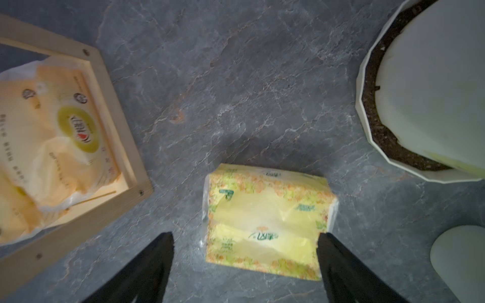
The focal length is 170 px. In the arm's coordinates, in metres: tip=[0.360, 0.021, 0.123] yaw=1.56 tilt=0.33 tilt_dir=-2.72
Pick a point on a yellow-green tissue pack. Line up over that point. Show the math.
Yellow-green tissue pack: pixel (270, 209)
Going straight down, the gripper lands at: (258, 193)
Offset right in the image ≈ 0.012 m
Offset up in the image ≈ -0.016 m
Image right, in the arm's axes = (cos(yaw), sin(yaw)) = (cos(1.56), sin(1.56)) = (0.011, 1.000)
Image up, in the arm's axes = (-sin(yaw), cos(yaw)) = (-1.000, 0.011)
Move = offset right * image right + offset up * image up = 0.012 * (0.011, 1.000) + (-0.016) * (-1.000, 0.011) = (0.016, 0.012) m
New position = tip + move = (0.360, 0.021) + (0.016, 0.012) = (0.376, 0.033) m
Length of the move = sqrt(0.016^2 + 0.012^2) = 0.02000 m
Lined up before the move (within 0.02 m)? 0.02000 >= 0.02, so no
